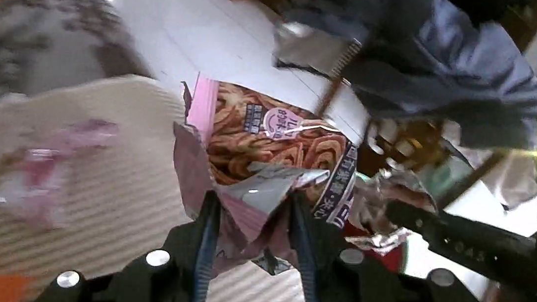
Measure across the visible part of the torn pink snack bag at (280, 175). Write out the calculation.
True size ≈ 8.2 cm
Edges: (177, 175), (354, 175)
Size in the image = 354 − 177 = 177 px
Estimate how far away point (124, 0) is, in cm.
203.7
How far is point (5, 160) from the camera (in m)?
0.240
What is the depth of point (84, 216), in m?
0.245
